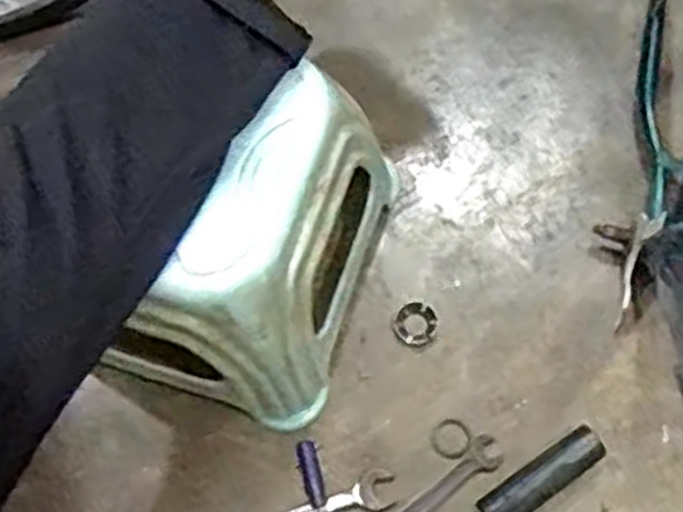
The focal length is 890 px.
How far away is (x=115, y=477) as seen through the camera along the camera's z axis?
792 millimetres

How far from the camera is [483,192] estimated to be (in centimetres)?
86.0

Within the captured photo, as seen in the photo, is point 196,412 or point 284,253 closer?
point 284,253

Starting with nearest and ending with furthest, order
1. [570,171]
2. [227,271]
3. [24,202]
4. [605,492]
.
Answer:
1. [24,202]
2. [227,271]
3. [605,492]
4. [570,171]

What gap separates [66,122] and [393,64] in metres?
0.426

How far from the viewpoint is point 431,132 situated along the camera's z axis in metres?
0.887

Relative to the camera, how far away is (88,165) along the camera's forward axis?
0.580 m

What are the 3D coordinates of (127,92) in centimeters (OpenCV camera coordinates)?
(-14.5, -11.1, 60.1)

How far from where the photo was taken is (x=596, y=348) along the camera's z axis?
796 mm

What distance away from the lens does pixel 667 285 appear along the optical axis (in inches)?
30.51

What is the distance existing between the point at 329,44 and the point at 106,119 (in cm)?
37.7

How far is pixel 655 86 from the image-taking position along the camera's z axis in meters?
0.881

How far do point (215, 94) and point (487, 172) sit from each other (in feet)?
1.103

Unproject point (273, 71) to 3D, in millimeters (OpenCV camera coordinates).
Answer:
(-50, -136, 650)

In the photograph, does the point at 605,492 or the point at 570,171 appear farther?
the point at 570,171

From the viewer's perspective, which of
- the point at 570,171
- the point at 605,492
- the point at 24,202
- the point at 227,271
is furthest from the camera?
the point at 570,171

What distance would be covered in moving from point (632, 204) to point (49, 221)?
535 millimetres

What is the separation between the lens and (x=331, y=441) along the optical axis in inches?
30.78

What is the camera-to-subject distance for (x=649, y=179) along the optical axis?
0.835 m

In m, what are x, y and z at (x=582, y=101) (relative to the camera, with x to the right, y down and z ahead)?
(0.248, -0.159, 0.900)

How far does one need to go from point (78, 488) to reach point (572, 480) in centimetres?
42.8

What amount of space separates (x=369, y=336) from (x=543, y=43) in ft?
1.250

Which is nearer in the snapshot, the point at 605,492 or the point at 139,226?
the point at 139,226
